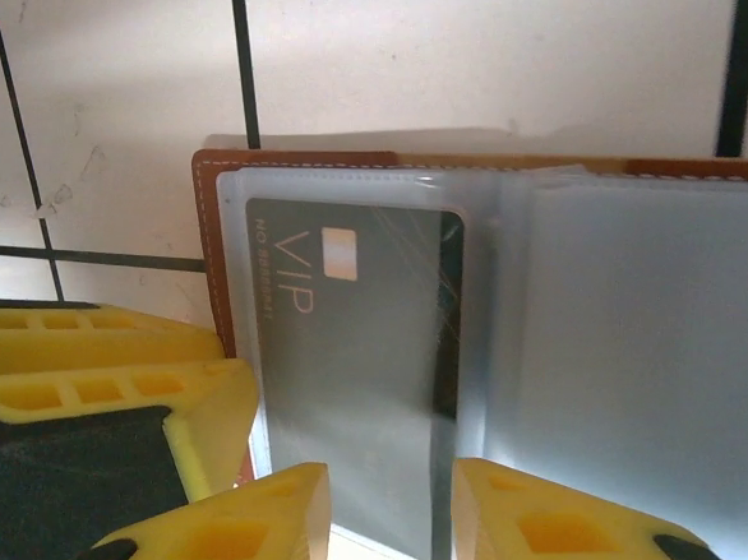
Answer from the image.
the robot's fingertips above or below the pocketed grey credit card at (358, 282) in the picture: below
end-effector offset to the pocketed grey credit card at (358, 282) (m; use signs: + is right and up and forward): [-0.007, 0.028, 0.030]
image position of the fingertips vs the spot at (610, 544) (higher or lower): higher
